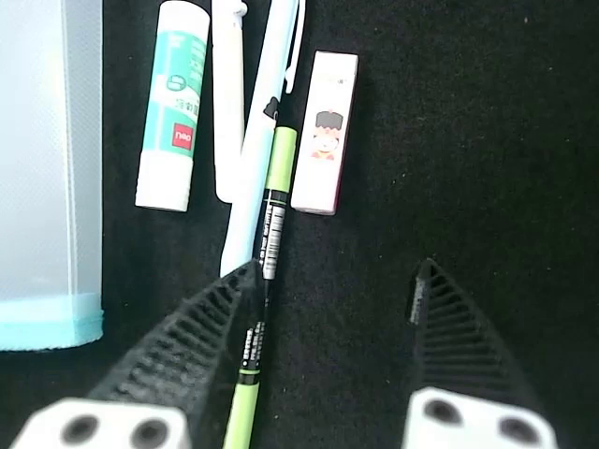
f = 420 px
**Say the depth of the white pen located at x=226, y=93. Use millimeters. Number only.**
171

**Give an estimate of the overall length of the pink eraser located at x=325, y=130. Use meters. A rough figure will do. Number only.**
0.06

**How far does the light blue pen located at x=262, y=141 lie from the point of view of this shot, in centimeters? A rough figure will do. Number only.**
16

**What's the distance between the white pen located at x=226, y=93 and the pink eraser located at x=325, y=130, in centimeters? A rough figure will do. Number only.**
5

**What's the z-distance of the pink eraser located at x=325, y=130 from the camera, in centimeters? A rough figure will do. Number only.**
16

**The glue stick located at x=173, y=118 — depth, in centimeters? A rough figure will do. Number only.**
16

